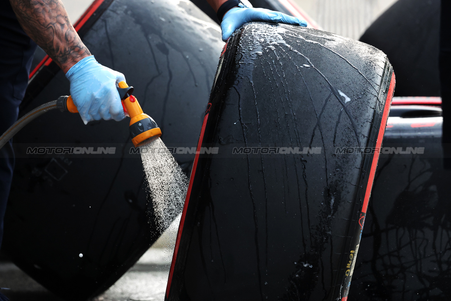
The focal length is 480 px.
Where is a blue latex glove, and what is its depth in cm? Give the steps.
Pixel: (253, 16)
Opposite edges: (221, 22), (304, 20)
Apparent size = √((304 − 221)² + (22 − 20)²) = 83 px
Physical size ≈ 21.2 cm
Distance from the camera = focal length × physical size ÷ apparent size = 480 × 21.2 ÷ 83 = 122.6 cm
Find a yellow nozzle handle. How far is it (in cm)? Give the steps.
Pixel: (126, 102)
Opposite edges: (66, 104), (138, 104)
Apparent size = 138 − 66 = 72 px
Physical size ≈ 16.0 cm
Distance from the camera = focal length × physical size ÷ apparent size = 480 × 16.0 ÷ 72 = 106.7 cm
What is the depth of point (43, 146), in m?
1.227
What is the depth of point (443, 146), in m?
1.086
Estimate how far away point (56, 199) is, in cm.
122.1
